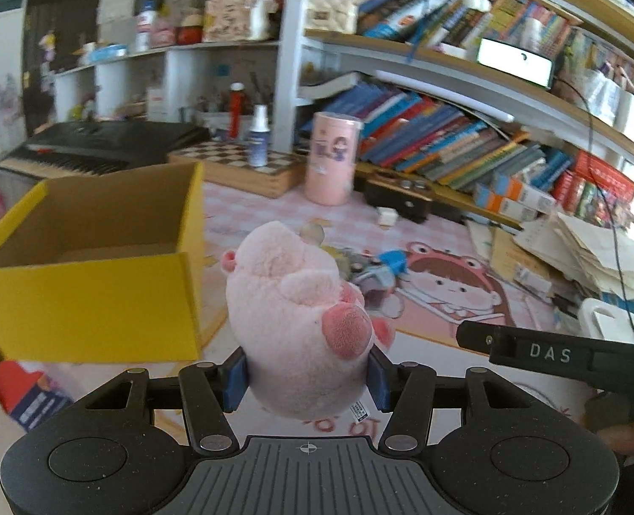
**Question:** Please report the distance between the lens and pixel x=253, y=427. In inches, please.
**Answer:** 8.8

**Question:** is pixel x=278, y=348 closer than 8 inches to the camera
**Answer:** yes

**Question:** What's the as-the-crow-flies distance from pixel x=437, y=56 to pixel x=217, y=422? In inches, please.
**Answer:** 25.5

**Question:** Determine whether pixel x=531, y=352 or pixel x=217, y=422 is closer to the camera.
**Answer:** pixel x=217, y=422

**Question:** please estimate depth for pixel x=437, y=56
In inches, please.
**Answer:** 19.0

**Question:** Can you see whether pixel x=67, y=183 or pixel x=504, y=84 is farther from the camera?
**Answer:** pixel x=504, y=84

**Question:** Report the point-to-point distance between pixel x=504, y=84 and pixel x=531, y=352. In inches, please.
**Answer:** 24.9

